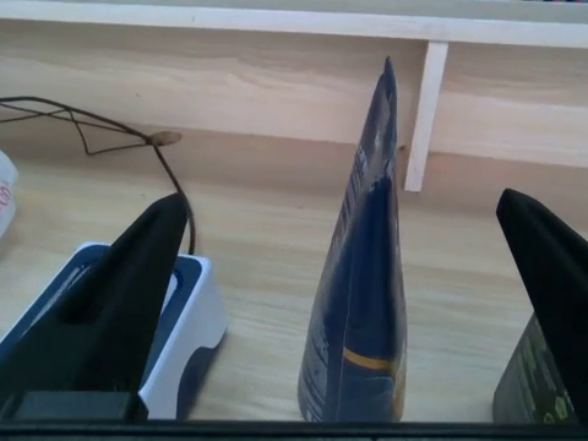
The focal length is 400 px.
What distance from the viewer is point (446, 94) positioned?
1.562ft

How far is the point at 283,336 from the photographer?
296 mm

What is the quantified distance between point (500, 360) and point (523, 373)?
0.085 metres

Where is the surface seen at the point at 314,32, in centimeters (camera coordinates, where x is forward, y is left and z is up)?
(36.9, -1.9, 17.5)

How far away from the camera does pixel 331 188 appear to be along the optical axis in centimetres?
44.9

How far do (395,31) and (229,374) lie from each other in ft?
1.027

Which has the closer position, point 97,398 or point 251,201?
point 97,398

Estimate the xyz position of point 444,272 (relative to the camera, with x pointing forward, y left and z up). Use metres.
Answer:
(0.342, -0.131, -0.045)

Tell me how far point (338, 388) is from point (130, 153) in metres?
0.461

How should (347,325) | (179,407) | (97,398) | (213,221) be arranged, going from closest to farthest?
(97,398), (347,325), (179,407), (213,221)

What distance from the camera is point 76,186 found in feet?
1.545

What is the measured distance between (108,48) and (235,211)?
317mm

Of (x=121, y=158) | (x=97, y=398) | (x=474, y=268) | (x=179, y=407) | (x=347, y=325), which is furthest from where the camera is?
(x=121, y=158)

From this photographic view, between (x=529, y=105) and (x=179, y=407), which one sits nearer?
(x=179, y=407)

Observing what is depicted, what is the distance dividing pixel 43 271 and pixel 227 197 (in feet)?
0.596

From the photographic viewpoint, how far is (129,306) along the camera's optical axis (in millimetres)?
86

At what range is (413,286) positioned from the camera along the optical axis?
0.330m

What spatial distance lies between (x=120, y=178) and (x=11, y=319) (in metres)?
0.208

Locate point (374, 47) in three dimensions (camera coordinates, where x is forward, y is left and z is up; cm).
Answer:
(44.9, -9.1, 19.8)

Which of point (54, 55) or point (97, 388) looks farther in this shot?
point (54, 55)

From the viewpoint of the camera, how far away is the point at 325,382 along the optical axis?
16.8cm

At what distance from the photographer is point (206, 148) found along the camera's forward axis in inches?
20.99

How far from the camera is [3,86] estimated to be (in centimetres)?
63.8
